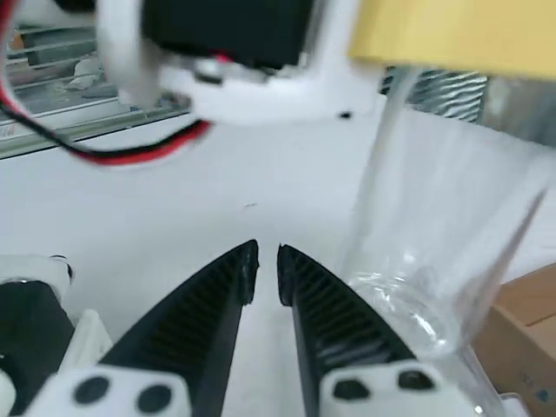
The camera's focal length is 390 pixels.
Operator: What's the camera's distance to the spot at pixel column 129, row 143 in cm? Don't use digits.
Robot: fifty-six centimetres
Operator: Compute the norm of the vector from the spot at pixel column 401, row 36 to the spot at pixel column 136, row 118. I need it in cm. Don't use digits.
Robot: sixty-one centimetres
Operator: How far away does the spot at pixel column 136, row 118 sit from the point where this was shot in cm? Don't use digits.
Robot: sixty-three centimetres
